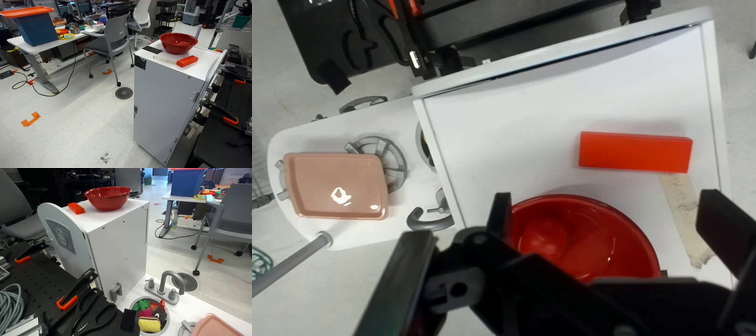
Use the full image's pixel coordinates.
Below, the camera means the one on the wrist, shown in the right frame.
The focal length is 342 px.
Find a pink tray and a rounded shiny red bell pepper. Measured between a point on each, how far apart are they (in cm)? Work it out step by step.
Pink tray: pixel (335, 186), depth ≈ 74.0 cm
Rounded shiny red bell pepper: pixel (545, 235), depth ≈ 29.8 cm
Offset in the image plane ≈ 45.1 cm
Depth offset = 74.0 - 29.8 = 44.2 cm
Total distance = sqrt(offset in the image plane^2 + depth offset^2) = sqrt(45.1^2 + 44.2^2) = 63.1 cm
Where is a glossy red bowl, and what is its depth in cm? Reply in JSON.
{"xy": [620, 234], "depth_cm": 29.1}
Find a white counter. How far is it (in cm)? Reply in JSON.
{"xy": [507, 136], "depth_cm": 31.0}
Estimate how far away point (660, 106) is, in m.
0.288
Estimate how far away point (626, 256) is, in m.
0.308
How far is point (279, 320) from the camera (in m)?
1.488
